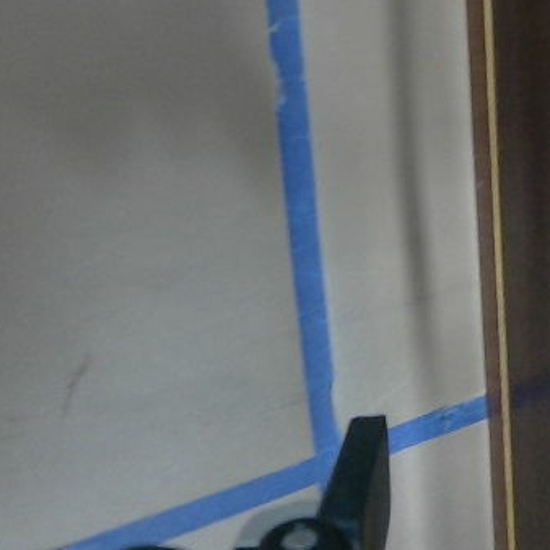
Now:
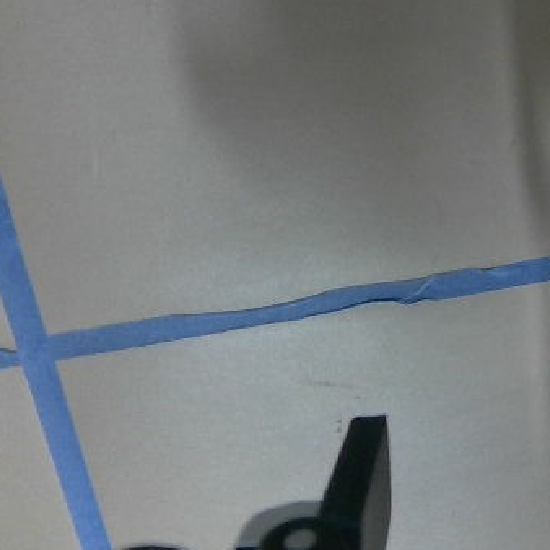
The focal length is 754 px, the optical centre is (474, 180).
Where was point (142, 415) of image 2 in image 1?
out of view
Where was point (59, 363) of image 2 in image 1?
out of view
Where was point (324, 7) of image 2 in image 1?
out of view
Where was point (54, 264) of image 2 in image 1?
out of view
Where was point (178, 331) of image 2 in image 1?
out of view
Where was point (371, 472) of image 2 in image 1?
on the gripper
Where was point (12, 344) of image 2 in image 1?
out of view
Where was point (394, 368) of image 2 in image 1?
out of view
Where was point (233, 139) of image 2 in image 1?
out of view
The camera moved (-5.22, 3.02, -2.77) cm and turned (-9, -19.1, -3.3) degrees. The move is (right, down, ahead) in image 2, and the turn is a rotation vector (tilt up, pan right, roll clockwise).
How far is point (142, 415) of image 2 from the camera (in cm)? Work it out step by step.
Match in image 1: out of view, so can't triangulate
Estimated depth ≈ 27.1 cm
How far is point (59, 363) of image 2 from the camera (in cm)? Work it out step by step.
Match in image 1: out of view, so can't triangulate
Estimated depth ≈ 25.9 cm
